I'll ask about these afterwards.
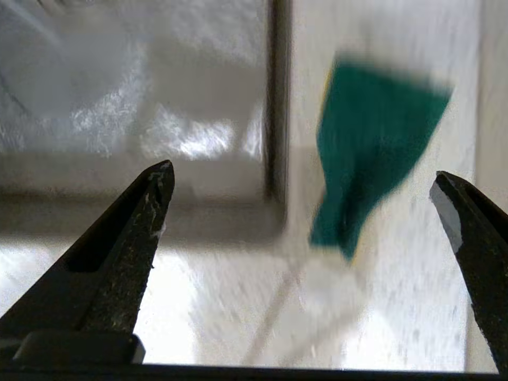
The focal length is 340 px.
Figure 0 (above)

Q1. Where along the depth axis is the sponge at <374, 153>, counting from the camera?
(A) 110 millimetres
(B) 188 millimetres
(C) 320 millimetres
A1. B

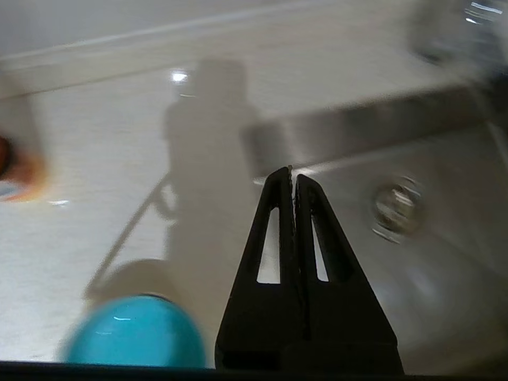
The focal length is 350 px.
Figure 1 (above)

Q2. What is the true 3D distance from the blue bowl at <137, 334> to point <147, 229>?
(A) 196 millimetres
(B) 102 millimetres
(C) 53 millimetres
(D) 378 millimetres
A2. B

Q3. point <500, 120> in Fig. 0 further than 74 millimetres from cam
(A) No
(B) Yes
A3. B

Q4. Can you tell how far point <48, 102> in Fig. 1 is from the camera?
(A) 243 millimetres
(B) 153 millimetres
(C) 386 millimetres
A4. C

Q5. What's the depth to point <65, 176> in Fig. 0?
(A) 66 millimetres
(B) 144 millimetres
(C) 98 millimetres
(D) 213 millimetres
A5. D

